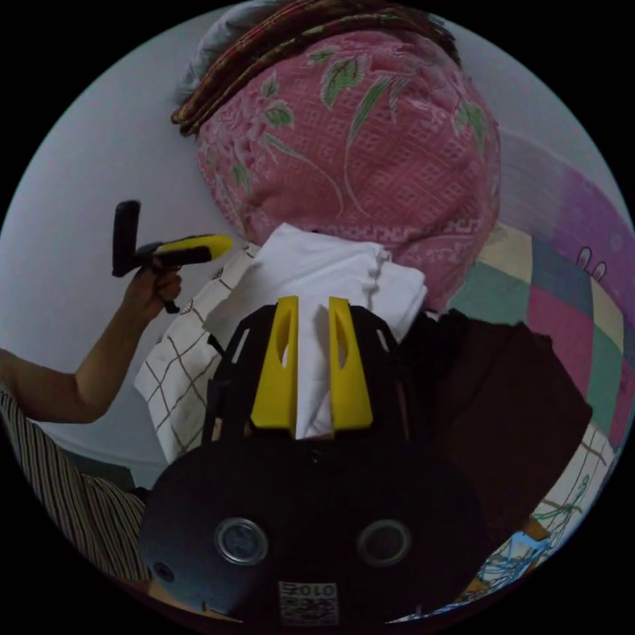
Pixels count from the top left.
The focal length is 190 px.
**Question:** which one closer to camera, the surface at (233, 268) or the surface at (375, 231)?
**Answer:** The surface at (375, 231)

**Question:** Please identify which of the surface at (321, 170) and the surface at (174, 217) is nearest the camera.
**Answer:** The surface at (321, 170)

**Question:** In terms of distance to the camera, which is greater: the surface at (171, 233) or the surface at (446, 225)?
**Answer:** The surface at (171, 233)

**Question:** Estimate depth: the surface at (214, 204).
**Answer:** 34.9 inches

**Question:** Please compute the straight-line distance between the surface at (446, 225) and the surface at (171, 233).
**Answer:** 50.0 inches

**Question:** Compute the norm of the vector from the surface at (233, 268) to the surface at (375, 231).
**Answer:** 39.3 inches

